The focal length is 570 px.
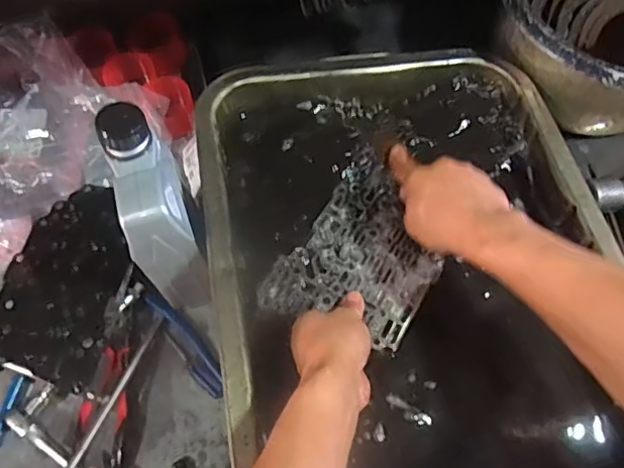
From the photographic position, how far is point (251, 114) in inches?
24.89

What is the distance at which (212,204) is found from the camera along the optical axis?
535 millimetres

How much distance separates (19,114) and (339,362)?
54.3cm

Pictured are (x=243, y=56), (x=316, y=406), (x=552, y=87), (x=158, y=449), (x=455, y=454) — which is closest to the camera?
(x=316, y=406)

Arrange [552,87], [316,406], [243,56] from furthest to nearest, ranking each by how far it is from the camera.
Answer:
[243,56]
[552,87]
[316,406]

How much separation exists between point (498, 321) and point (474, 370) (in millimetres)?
55

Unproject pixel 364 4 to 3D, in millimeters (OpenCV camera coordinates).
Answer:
(70, -309, 774)

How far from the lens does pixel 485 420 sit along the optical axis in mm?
522

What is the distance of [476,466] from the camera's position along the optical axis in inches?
19.97

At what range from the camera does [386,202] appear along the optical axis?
0.612 meters

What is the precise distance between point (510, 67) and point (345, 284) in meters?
0.327

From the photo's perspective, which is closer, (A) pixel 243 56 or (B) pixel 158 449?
(B) pixel 158 449

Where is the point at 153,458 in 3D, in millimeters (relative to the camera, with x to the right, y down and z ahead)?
(-155, 221, 565)

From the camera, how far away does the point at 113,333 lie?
59.7cm

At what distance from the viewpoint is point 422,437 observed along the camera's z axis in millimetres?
505

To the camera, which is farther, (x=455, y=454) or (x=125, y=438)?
(x=125, y=438)

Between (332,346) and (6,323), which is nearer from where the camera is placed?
(332,346)

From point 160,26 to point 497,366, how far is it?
24.28 inches

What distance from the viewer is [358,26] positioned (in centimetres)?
77.8

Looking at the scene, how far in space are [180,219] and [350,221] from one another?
18.4 cm

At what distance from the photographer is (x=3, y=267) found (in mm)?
645

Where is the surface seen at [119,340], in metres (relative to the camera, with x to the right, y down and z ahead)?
(-0.201, 0.111, 0.601)

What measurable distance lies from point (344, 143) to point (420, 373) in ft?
0.849
